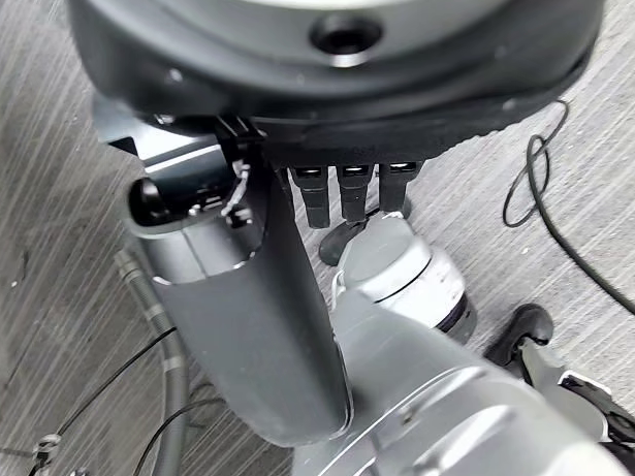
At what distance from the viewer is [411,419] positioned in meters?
0.137

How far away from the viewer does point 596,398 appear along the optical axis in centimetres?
43.0

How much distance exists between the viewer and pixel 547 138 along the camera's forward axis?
544 millimetres

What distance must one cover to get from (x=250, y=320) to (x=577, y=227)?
676 millimetres

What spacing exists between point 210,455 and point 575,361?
81.1cm

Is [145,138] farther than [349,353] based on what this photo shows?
No

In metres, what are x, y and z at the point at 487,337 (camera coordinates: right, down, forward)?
(0.329, 0.192, 0.605)

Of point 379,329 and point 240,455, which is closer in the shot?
point 379,329

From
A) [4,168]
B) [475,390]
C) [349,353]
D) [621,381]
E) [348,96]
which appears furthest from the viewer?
[4,168]

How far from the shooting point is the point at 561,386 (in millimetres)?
466

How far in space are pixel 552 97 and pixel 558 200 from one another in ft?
2.017

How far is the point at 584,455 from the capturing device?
0.360 ft

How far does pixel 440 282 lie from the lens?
26.0cm

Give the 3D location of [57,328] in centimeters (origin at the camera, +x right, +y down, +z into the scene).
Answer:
(-66.2, 23.1, 77.3)

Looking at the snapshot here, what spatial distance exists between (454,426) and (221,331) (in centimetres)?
10.8

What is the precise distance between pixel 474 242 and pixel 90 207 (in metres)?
0.818

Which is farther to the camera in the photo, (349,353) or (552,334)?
(552,334)

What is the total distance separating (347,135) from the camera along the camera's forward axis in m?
0.067

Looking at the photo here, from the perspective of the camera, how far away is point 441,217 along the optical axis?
585 millimetres

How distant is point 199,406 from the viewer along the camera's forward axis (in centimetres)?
71.8

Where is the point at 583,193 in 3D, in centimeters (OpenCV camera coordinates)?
(45.8, -7.6, 54.6)

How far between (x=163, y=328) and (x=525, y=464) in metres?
0.655

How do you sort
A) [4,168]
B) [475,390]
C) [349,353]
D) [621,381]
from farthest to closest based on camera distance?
[4,168]
[621,381]
[349,353]
[475,390]
